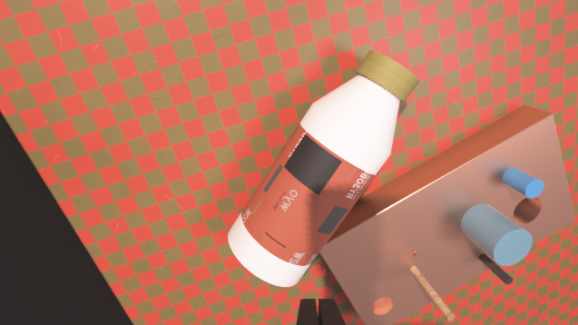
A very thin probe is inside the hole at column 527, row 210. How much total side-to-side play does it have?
2 centimeters

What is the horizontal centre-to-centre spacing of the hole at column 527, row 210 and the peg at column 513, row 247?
4 centimeters

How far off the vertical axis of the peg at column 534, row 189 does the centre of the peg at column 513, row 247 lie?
4 centimeters

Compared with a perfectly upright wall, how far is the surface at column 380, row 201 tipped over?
0 degrees

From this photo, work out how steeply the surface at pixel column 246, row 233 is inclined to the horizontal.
62 degrees

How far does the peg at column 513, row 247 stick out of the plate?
3 centimeters

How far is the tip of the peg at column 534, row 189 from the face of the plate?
2 centimeters

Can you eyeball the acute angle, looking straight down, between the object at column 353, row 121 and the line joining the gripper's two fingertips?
57 degrees

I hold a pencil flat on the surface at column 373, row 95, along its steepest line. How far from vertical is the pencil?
54 degrees

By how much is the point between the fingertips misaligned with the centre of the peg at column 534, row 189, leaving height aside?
16 centimeters

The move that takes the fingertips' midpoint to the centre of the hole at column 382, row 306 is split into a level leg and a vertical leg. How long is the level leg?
13 centimeters

